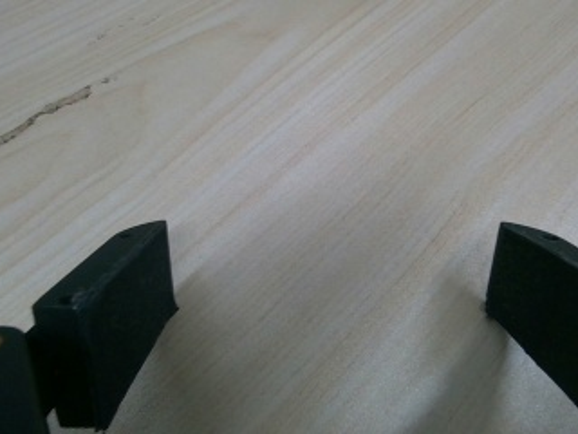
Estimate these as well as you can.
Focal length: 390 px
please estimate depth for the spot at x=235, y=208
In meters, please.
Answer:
0.115 m
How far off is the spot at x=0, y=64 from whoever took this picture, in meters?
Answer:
0.146 m
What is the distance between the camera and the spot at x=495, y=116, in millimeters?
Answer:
131 mm
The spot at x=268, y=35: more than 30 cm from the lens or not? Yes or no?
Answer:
no
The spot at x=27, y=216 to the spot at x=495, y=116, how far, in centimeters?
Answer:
15.2 cm
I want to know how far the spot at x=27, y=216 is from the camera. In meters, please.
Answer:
0.115 m
